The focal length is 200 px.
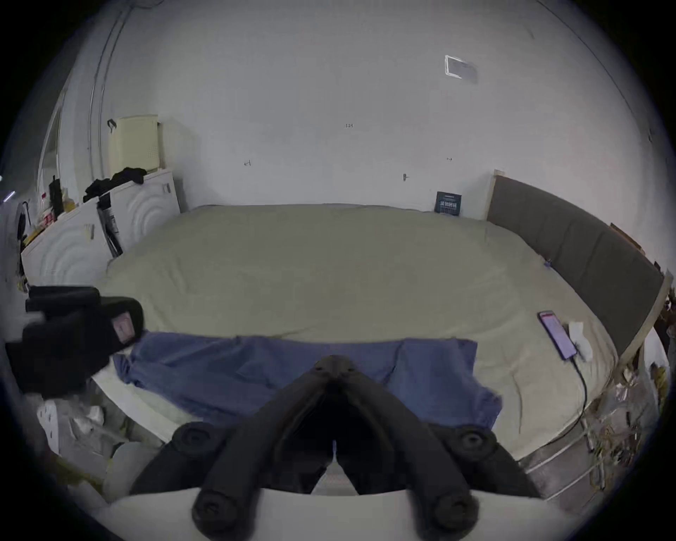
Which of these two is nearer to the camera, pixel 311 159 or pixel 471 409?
pixel 471 409

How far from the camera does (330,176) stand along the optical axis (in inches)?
43.27

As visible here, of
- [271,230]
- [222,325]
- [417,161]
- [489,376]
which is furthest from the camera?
[417,161]

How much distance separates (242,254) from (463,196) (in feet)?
4.188

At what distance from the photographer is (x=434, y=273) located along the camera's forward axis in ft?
1.676

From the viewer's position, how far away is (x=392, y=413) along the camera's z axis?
0.185 ft

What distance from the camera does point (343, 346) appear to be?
1.038 feet

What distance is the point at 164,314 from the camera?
1.128 ft

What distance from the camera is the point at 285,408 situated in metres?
0.060

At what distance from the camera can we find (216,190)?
3.882 feet

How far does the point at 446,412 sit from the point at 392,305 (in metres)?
0.251

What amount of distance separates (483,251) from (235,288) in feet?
2.681

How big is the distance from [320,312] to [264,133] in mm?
1155

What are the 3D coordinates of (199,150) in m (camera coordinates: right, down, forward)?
(-0.975, -0.848, 1.019)

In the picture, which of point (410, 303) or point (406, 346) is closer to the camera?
point (406, 346)

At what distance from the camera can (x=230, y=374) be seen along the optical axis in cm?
25.7

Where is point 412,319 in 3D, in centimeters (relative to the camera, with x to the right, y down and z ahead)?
(14.7, 9.7, 37.3)

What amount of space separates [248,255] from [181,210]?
52.25 inches

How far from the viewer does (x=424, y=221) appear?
882 millimetres

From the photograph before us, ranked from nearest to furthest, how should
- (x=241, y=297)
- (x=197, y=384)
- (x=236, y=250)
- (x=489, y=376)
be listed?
(x=197, y=384)
(x=489, y=376)
(x=241, y=297)
(x=236, y=250)

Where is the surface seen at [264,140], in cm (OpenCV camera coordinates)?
(-44.5, -79.3, 99.7)

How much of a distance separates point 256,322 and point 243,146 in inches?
46.81

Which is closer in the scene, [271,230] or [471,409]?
[471,409]
